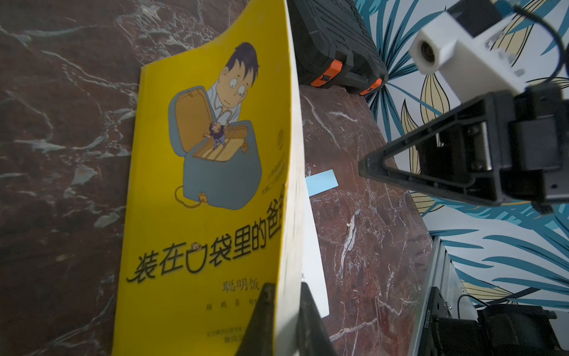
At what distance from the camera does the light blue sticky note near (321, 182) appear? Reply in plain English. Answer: The light blue sticky note near (321, 182) is at a depth of 30.5 cm.
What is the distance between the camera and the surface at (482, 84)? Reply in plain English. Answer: The estimated depth of the surface at (482, 84) from the camera is 15.3 cm.
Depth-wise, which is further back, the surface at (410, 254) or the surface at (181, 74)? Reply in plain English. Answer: Of the surface at (410, 254) and the surface at (181, 74), the one with the larger depth is the surface at (410, 254).
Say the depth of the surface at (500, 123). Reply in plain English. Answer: The distance from the camera to the surface at (500, 123) comes out to 12.2 cm.
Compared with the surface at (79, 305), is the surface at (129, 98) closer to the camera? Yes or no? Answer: no
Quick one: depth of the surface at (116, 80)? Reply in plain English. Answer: From the lens, the surface at (116, 80) is about 16.5 cm away.
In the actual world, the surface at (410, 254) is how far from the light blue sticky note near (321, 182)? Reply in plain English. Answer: Straight-line distance, the surface at (410, 254) to the light blue sticky note near (321, 182): 28.1 cm.
